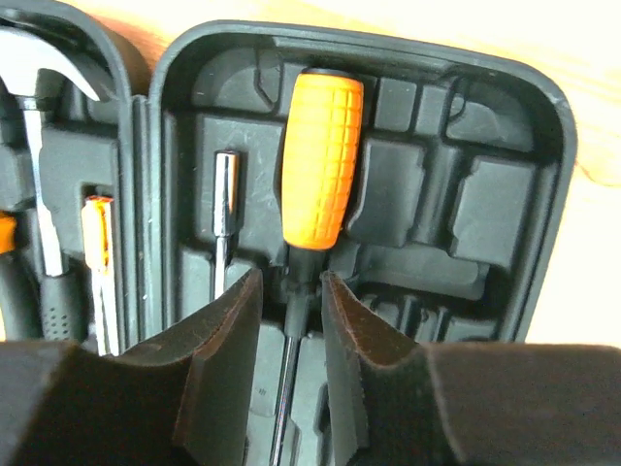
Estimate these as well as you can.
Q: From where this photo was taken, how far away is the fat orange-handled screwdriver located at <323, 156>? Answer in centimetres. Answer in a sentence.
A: The depth is 13.1 cm.
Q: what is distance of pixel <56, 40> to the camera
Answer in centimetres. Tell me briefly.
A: Around 14.4 cm.
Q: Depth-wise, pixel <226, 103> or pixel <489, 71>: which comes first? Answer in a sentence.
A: That's pixel <489, 71>.
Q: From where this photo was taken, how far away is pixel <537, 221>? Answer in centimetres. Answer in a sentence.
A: Pixel <537, 221> sits about 12.7 cm away.
